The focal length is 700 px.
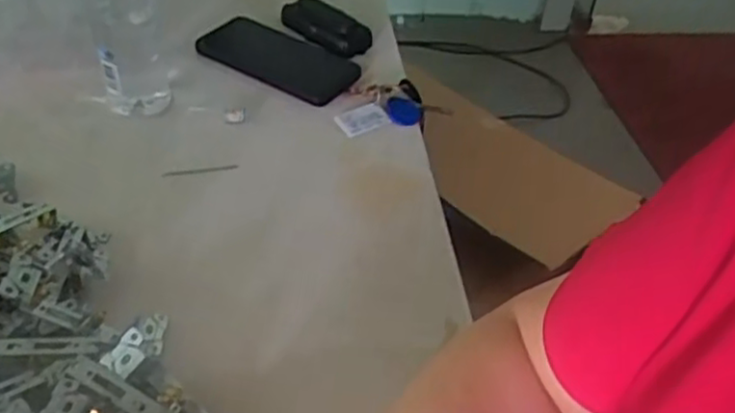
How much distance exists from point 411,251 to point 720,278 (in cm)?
31.0

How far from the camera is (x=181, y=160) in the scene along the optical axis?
1.986 feet

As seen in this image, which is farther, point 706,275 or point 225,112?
point 225,112

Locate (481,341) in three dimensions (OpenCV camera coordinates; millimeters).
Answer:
(65, 77, 399)

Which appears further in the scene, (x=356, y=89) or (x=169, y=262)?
(x=356, y=89)

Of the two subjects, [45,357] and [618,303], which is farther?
[45,357]

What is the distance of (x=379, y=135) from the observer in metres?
0.671

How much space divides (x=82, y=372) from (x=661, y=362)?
1.035 ft

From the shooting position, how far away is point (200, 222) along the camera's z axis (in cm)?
55.1

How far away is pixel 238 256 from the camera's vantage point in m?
0.527

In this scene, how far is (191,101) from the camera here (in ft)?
2.166

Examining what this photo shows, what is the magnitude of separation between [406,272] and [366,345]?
0.078 meters

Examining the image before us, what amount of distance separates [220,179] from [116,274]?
5.71 inches

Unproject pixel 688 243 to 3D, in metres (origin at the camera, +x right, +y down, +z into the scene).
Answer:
(0.131, 0.015, 0.283)

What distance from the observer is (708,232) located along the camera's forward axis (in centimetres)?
27.0

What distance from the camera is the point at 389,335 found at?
1.605 feet

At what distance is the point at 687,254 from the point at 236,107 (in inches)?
18.13

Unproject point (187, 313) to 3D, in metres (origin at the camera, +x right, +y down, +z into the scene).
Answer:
(-0.124, 0.073, 0.481)

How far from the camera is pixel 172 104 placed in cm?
67.2

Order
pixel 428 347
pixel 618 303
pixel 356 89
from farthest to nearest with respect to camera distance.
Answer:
pixel 356 89
pixel 428 347
pixel 618 303

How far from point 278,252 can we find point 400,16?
2.069 meters

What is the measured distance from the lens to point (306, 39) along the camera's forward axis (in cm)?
76.9

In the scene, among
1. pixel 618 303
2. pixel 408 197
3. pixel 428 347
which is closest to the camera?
pixel 618 303
